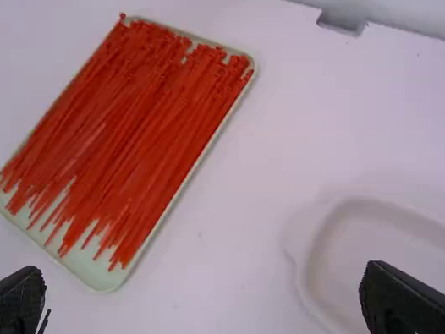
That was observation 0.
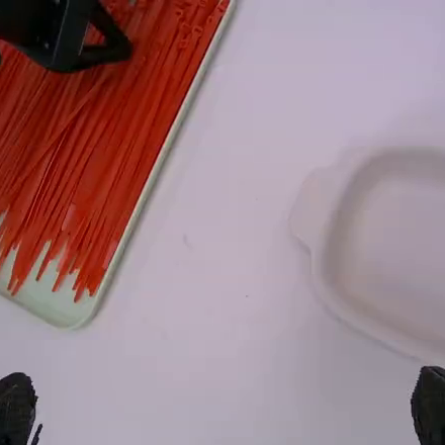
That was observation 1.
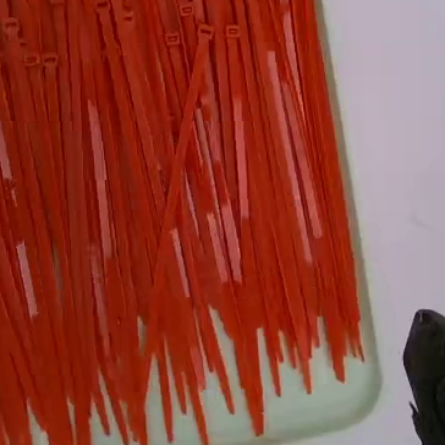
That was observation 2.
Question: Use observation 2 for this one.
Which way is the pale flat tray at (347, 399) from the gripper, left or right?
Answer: right

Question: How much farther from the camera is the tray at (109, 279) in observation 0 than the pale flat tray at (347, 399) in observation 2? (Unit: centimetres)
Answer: 7.5

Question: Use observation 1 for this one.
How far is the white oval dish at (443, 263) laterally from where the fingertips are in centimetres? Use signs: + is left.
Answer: -16.4

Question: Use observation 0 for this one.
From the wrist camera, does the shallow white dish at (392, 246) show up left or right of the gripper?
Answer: right

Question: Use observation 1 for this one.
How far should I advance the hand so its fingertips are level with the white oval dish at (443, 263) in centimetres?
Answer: 19.1

